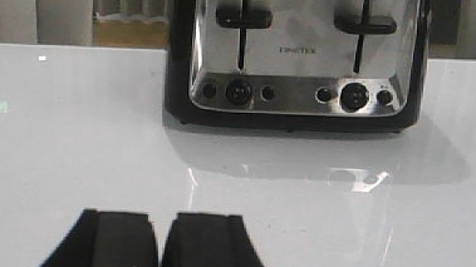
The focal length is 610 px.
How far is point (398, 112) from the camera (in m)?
0.63
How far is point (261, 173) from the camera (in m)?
0.56
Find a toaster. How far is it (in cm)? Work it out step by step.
Pixel: (297, 33)
Endpoints: (170, 28), (427, 39)
Apparent span = sqrt((427 - 170)^2 + (39 - 28)^2) = 257 px
True span ≈ 25.2 cm
Distance = focal length * true span / apparent span = 610 * 25.2 / 257 = 59.8 cm
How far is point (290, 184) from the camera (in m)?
0.55
